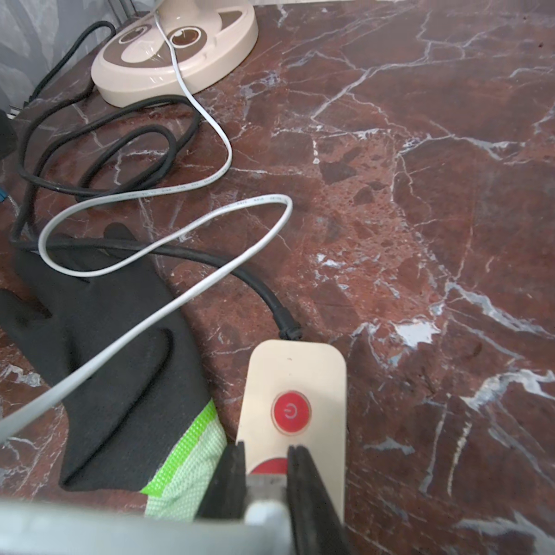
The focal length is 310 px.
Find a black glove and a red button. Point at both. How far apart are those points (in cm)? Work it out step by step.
Black glove: pixel (124, 391), depth ≈ 16.9 cm
Red button: pixel (291, 412), depth ≈ 13.5 cm
Offset in the image plane ≈ 8.7 cm
Depth offset = 16.9 - 13.5 = 3.4 cm
Total distance = √(offset in the image plane² + depth offset²) = √(8.7² + 3.4²) = 9.3 cm
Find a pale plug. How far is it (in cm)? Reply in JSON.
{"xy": [264, 485], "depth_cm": 7.9}
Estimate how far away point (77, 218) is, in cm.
28.5
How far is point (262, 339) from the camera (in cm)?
18.7
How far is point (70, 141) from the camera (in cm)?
35.9
